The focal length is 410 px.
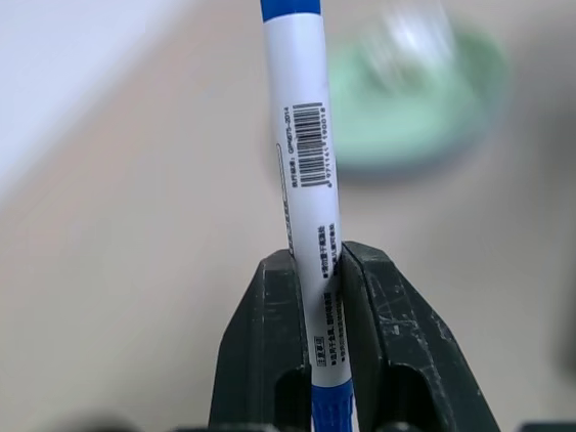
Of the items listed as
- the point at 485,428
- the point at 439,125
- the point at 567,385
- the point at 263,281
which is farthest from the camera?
the point at 439,125

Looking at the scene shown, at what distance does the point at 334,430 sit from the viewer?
105 millimetres

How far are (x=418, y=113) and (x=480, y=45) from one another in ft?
0.299

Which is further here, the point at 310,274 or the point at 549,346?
the point at 549,346

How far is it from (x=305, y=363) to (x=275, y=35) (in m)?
0.066

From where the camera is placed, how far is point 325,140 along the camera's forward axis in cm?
9.0

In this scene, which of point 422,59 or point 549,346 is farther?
point 422,59

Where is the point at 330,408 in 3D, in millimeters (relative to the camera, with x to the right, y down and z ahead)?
(11, 49, 104)

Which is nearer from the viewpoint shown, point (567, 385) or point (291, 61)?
point (291, 61)

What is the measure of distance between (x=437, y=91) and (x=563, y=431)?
1.182 feet

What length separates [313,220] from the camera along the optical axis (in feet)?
0.299

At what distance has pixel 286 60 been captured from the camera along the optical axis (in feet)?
0.282

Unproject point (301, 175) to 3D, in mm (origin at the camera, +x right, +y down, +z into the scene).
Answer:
(3, -9, 90)

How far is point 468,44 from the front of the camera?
381 millimetres

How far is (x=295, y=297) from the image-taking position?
0.074 metres

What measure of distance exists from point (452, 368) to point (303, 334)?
0.076ft

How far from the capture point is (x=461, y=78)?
0.363 meters

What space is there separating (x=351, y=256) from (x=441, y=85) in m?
0.330

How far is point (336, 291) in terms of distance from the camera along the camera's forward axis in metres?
0.096

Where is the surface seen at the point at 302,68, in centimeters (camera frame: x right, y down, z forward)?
(0.3, -3.1, 8.6)

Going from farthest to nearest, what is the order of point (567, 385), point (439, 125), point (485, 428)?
point (439, 125) → point (567, 385) → point (485, 428)

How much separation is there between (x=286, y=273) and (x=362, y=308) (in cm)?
1.7

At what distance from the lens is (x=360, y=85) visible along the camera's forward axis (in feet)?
1.330
